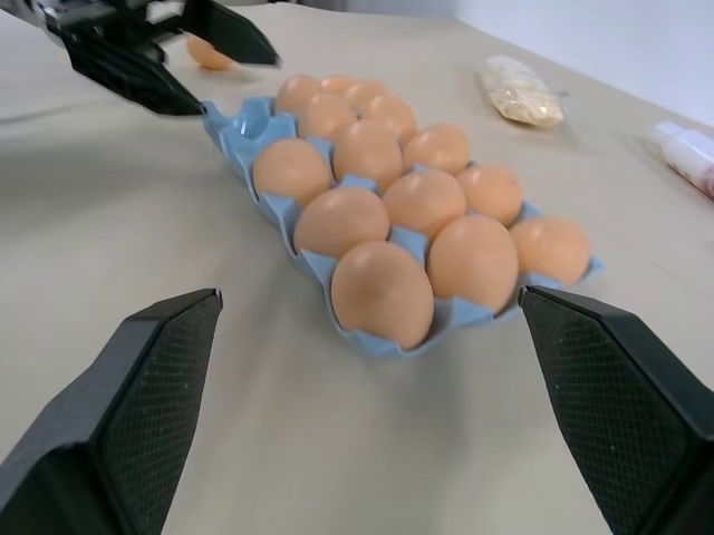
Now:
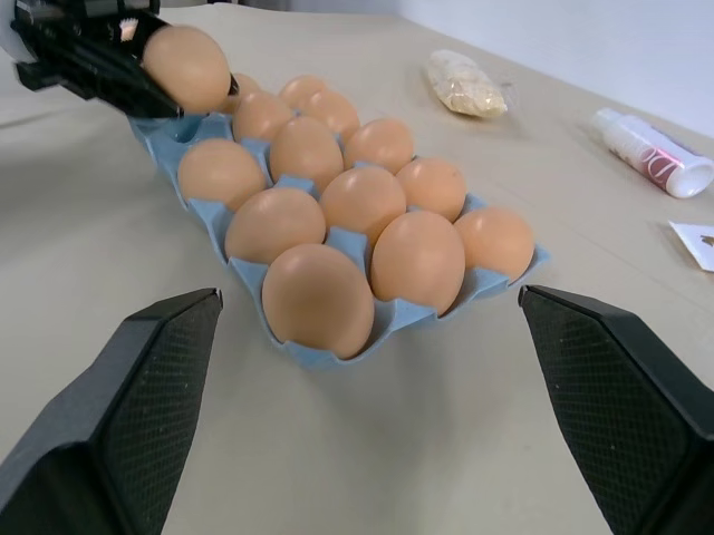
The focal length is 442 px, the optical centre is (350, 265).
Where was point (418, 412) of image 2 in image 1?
[469, 406]
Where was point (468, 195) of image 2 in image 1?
[524, 203]
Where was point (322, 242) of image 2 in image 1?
[386, 239]
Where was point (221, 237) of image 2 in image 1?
[290, 231]
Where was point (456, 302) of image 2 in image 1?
[511, 305]
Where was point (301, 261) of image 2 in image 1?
[369, 256]
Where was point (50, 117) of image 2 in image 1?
[130, 110]
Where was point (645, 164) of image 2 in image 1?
[705, 181]
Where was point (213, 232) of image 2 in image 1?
[284, 226]
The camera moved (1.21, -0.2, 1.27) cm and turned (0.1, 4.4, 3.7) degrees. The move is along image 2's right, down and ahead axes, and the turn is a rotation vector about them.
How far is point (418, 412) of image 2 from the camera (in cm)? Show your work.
In image 1: (469, 406)
Lens distortion: small
Corrected for the turn = (469, 406) rotated by (-0.1, -4.4, -3.7) degrees = (442, 398)
Shift in x = 442 - 418 = 24 px
Pixels from centre = 442 - 350 = 92 px
Depth = (focal length × move right - pixels from centre × move ahead) / shift = (442 × 1.21 - 92 × 1.27) / 24 = (534.82 - 116.84) / 24 = 417.98 / 24 = 17.4 cm
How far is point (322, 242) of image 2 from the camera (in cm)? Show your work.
In image 1: (386, 239)
Lens distortion: small
Corrected for the turn = (386, 239) rotated by (-0.1, -4.4, -3.7) degrees = (350, 239)
Shift in x = 350 - 322 = 28 px
Pixels from centre = 350 - 350 = 0 px
Depth = (focal length × move right - pixels from centre × move ahead) / shift = (442 × 1.21 - 0 × 1.27) / 28 = (534.82 - 0) / 28 = 534.82 / 28 = 19.1 cm
